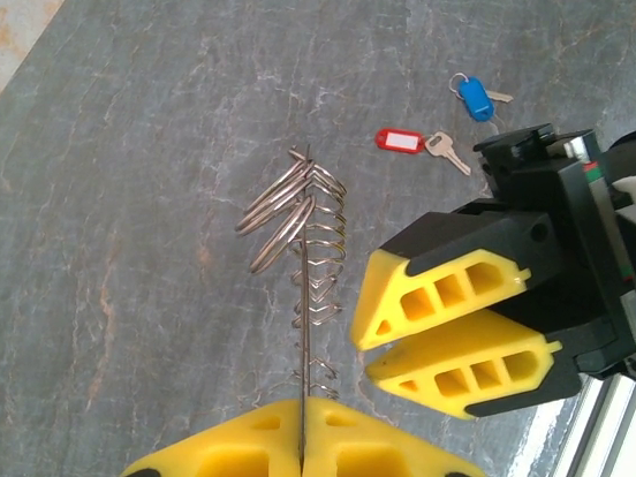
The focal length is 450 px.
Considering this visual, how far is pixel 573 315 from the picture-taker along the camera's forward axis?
15.8 cm

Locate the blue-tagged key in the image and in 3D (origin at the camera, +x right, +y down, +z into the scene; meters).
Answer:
(476, 98), at (0.156, -0.138, 0.459)

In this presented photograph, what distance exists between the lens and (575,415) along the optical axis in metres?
0.379

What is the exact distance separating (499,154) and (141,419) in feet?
1.286

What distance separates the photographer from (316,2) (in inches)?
20.53

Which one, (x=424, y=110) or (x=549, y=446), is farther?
(x=424, y=110)

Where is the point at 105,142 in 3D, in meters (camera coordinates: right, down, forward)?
(-0.241, -0.109, 0.502)

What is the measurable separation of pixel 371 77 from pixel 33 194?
396 mm

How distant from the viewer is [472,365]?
0.165 m

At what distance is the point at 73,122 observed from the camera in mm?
515

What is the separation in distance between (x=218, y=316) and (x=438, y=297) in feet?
1.033

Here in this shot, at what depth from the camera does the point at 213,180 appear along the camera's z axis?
47.4 cm

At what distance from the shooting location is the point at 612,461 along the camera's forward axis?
1.206ft

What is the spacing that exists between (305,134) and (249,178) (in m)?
0.075

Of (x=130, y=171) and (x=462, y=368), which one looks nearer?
(x=462, y=368)

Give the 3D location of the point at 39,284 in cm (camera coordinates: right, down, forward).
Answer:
(-29.6, 4.8, 46.4)

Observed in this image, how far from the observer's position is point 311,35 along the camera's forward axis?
510 millimetres

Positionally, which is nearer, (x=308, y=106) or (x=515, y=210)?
(x=515, y=210)

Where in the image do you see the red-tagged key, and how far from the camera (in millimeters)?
(399, 141), 460 millimeters
